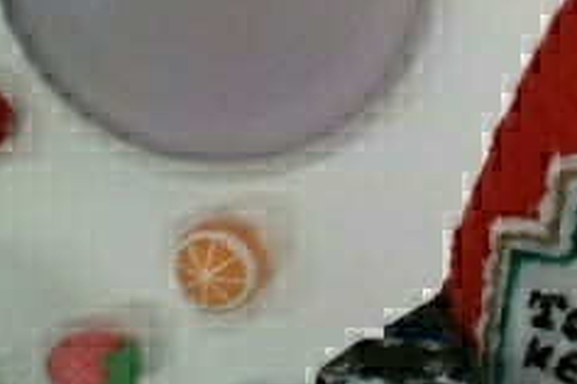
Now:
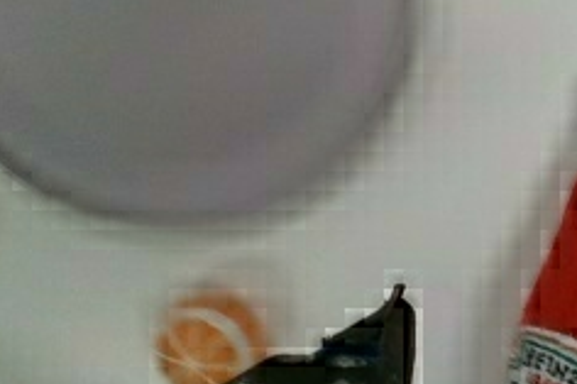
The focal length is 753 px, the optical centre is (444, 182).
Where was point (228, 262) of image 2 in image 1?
[242, 199]
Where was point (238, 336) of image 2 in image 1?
[248, 256]
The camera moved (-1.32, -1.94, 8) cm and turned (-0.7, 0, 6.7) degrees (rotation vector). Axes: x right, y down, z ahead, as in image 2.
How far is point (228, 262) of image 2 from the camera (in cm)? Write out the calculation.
Same point in image 1: (242, 199)
Lens distortion: small
Without the rotation = (242, 199) rotated by (0.7, 0, -6.7) degrees = (245, 213)
Shift in y = 213 - 262 = -49 px
Pixels from centre = 213 - 182 = 31 px
Depth = (focal length * move down - pixels from centre * move ahead) / shift = (753 * (-1.94) - 31 * 8) / (-49) = (-1460.82 - 248) / (-49) = -1708.82 / (-49) = 34.9 cm
